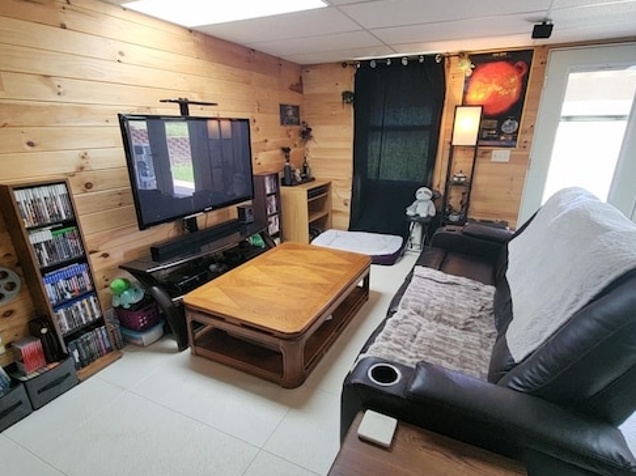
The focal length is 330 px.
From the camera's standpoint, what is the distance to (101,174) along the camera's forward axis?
2220 mm

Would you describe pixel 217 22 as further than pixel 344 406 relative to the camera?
Yes

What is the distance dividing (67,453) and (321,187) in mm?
3420

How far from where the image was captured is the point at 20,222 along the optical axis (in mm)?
1703

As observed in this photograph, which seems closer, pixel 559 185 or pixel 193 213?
pixel 193 213

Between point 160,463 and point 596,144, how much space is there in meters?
4.27

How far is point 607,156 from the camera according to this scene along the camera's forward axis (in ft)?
10.4

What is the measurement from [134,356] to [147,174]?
1191 millimetres

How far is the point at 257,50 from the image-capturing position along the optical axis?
11.3 feet

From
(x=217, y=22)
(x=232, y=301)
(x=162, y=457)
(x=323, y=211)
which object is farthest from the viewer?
(x=323, y=211)

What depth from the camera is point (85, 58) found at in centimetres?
208

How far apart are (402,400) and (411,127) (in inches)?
136

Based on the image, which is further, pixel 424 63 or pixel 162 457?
pixel 424 63

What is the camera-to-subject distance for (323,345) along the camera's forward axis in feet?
6.98

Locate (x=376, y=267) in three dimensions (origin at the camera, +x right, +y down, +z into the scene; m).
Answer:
(0.63, 0.32, 3.52)

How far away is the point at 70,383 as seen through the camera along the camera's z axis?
190cm

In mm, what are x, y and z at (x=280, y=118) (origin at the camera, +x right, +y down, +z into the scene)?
(-420, -1391, 3991)

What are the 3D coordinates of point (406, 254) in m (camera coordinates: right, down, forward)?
(1.06, 0.20, 3.91)

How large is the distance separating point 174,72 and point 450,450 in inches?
116

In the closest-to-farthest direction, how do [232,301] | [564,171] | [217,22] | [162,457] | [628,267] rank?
[628,267] < [162,457] < [232,301] < [217,22] < [564,171]

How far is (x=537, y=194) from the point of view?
3471 mm

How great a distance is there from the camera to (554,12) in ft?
7.31

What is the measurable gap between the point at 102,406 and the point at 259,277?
1113 millimetres
